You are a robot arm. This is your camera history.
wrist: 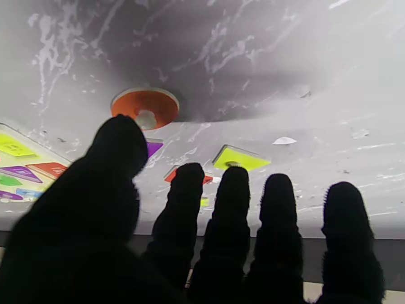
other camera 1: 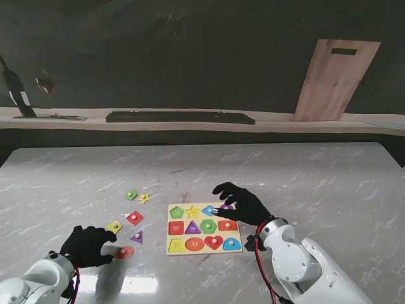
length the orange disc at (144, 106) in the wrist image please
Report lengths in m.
Approximately 0.048m.

